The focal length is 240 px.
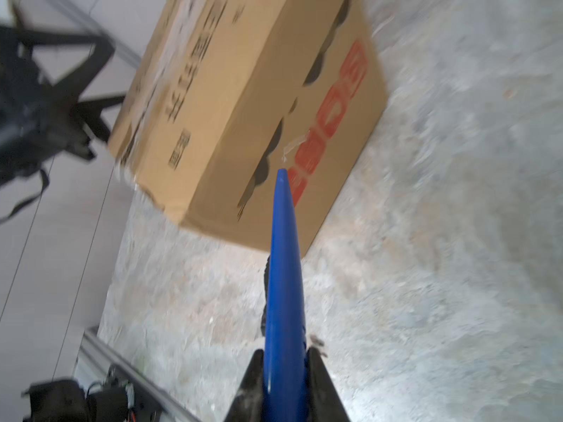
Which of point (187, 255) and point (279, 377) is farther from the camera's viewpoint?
point (187, 255)

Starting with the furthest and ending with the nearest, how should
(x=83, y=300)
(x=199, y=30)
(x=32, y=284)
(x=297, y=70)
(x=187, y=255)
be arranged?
(x=83, y=300) > (x=32, y=284) > (x=187, y=255) > (x=199, y=30) > (x=297, y=70)

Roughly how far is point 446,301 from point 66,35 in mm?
392

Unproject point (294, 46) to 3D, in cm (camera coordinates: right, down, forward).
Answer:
(0.9, -10.9, 17.7)

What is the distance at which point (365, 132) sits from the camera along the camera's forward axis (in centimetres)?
28.8

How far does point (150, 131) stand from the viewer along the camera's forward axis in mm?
219

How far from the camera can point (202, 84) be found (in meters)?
0.188

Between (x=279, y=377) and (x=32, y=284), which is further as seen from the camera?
(x=32, y=284)

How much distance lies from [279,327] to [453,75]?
31.4 centimetres

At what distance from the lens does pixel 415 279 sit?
22.8 centimetres

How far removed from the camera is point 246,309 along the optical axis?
335mm

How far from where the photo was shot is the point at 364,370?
229 mm

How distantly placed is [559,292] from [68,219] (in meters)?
0.876

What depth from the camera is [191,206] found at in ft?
0.555

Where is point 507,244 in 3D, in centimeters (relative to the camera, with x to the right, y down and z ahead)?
(19.1, 2.7, 19.8)

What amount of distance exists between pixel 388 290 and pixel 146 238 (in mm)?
542

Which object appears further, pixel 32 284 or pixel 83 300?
pixel 83 300

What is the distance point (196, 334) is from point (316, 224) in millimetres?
267

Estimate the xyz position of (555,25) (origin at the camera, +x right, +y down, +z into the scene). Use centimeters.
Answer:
(24.6, -15.5, 22.6)

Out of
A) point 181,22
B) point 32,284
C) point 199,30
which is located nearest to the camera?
point 199,30

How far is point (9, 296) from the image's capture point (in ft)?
1.707

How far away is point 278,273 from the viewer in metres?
0.092

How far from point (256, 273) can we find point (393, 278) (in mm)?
184
